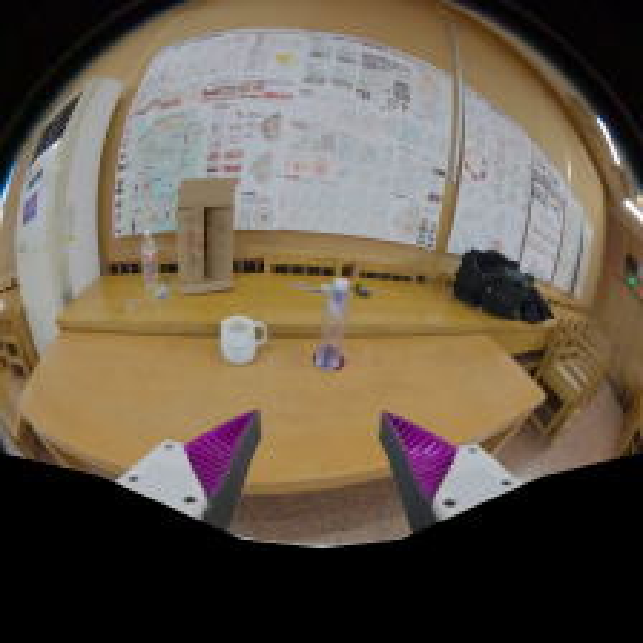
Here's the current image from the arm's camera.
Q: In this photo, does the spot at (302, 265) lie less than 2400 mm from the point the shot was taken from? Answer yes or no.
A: Yes
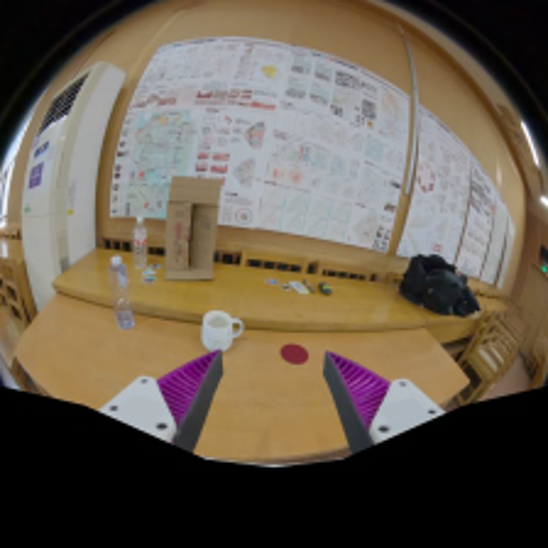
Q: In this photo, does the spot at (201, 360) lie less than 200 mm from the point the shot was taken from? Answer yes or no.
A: Yes
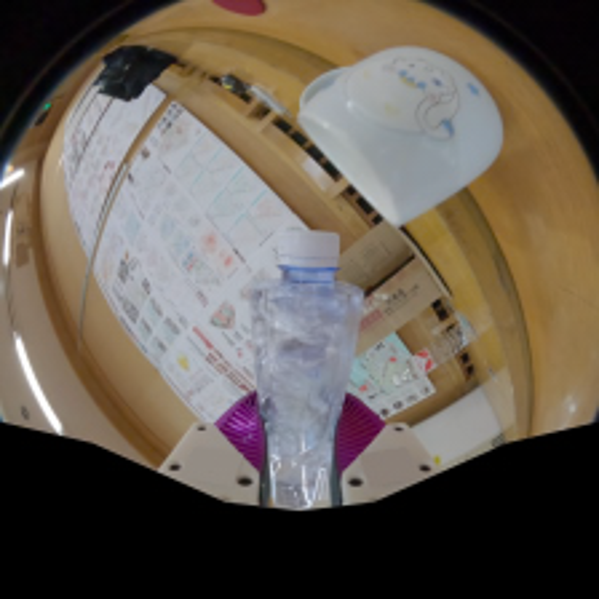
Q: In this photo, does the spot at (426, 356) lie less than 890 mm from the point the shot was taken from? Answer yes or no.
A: Yes
